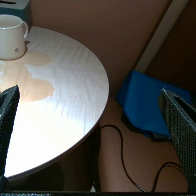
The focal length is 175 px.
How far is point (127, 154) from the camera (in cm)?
62.6
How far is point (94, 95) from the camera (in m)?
0.421
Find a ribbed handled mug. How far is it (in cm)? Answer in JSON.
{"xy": [6, 36], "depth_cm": 44.7}
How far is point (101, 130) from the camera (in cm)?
68.9
